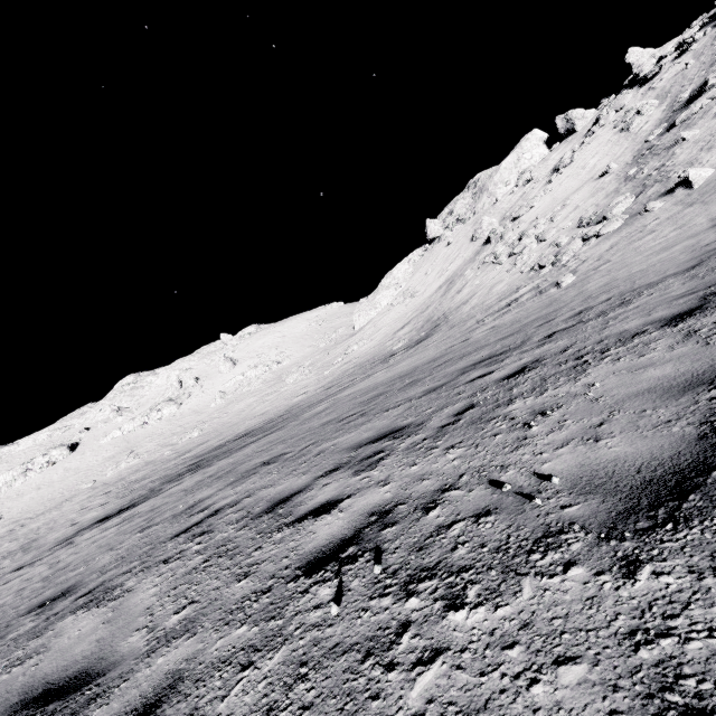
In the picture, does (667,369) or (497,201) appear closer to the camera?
(667,369)

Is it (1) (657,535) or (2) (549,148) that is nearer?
(1) (657,535)

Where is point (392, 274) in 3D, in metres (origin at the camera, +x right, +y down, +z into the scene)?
(5.30, -12.95, 55.62)

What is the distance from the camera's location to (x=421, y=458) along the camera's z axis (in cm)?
391

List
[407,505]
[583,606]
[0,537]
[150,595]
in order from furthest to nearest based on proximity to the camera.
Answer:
[0,537] > [150,595] > [407,505] > [583,606]

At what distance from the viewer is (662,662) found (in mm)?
1104

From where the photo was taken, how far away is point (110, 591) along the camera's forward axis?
450 cm

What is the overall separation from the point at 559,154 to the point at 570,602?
44.9m

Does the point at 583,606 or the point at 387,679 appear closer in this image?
the point at 583,606

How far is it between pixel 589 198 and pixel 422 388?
2386 cm

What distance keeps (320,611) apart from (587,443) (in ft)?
7.06

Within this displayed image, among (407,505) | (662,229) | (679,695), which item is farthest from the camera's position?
(662,229)

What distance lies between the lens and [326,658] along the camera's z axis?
69.8 inches

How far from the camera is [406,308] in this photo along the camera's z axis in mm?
41875

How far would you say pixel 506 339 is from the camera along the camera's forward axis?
9.97 m

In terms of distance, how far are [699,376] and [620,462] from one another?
1.32m

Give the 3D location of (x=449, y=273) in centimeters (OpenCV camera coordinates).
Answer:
(995, -922, 3906)

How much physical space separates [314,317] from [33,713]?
64958mm

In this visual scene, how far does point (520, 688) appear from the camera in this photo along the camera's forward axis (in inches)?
48.1

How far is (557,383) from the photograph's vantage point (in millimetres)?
4207

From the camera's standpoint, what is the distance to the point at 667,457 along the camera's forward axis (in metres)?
2.04

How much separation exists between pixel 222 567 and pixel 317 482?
156cm

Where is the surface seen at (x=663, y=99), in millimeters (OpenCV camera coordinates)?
(21220, -17962, 24828)
